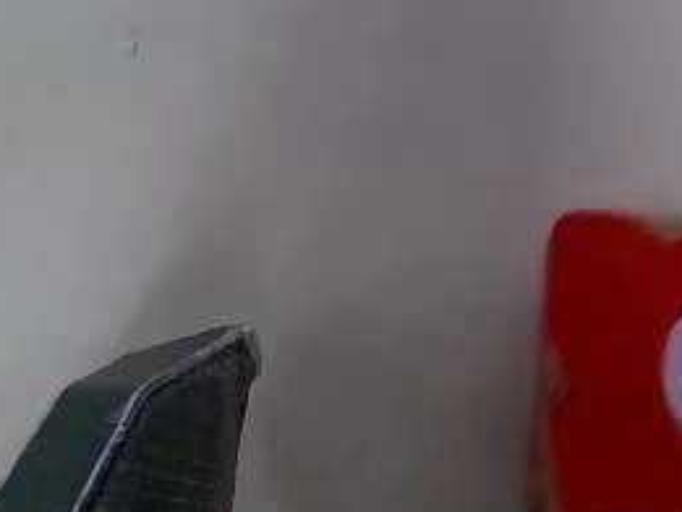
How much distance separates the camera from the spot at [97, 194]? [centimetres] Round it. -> 11 centimetres
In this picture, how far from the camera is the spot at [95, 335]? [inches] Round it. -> 4 inches
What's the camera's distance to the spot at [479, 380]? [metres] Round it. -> 0.11 metres
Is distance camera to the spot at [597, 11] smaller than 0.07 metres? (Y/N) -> N
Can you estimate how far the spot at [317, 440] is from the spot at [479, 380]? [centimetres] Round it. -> 2 centimetres
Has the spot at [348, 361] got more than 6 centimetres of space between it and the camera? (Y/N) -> Y
